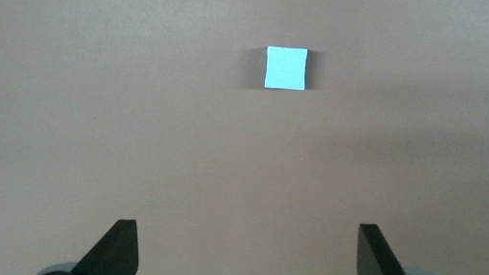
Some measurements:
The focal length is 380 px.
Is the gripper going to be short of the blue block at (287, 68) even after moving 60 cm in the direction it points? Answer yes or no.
No
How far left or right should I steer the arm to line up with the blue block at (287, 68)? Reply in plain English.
Probably 3.3 cm to the right.
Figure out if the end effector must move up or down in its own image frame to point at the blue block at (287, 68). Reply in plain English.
Move the hand up.
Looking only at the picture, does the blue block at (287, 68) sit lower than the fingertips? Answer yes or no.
No.
